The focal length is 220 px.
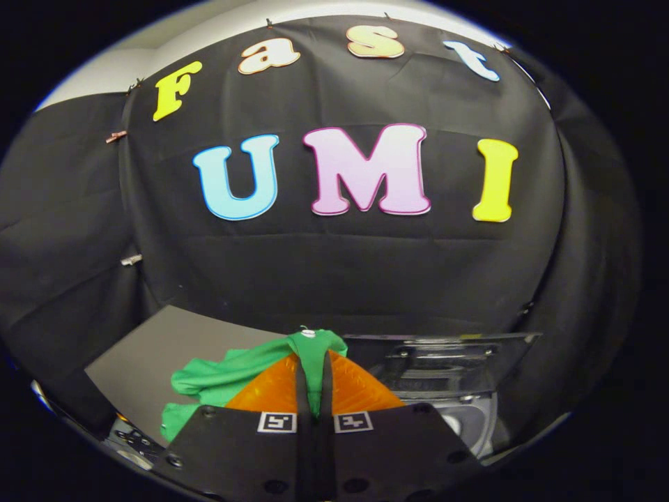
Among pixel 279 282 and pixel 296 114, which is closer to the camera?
pixel 296 114

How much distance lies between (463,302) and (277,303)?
2.541ft

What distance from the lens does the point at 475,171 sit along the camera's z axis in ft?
1.91

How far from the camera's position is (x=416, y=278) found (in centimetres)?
76.8

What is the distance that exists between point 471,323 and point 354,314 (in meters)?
0.54

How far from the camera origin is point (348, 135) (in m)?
0.60

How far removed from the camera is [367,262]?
76.7 cm

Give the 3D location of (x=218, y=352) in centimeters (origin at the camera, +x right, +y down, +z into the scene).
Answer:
(-20.5, 20.9, 32.3)

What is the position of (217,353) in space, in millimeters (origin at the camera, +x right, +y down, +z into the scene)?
(-206, 211, 320)

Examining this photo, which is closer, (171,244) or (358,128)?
(358,128)

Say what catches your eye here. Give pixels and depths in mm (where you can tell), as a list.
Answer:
- dark flat tabletop [164,348]: 311 mm
- green garment [227,381]
- washing machine [464,417]

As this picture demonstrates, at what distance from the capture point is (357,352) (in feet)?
1.13

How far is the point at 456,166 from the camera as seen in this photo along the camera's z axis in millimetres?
589

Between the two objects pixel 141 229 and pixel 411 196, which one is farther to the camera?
pixel 141 229

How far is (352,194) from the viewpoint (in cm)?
67.9

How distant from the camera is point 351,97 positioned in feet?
1.77

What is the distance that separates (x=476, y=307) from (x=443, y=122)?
2.672 ft

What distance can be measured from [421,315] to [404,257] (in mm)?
310
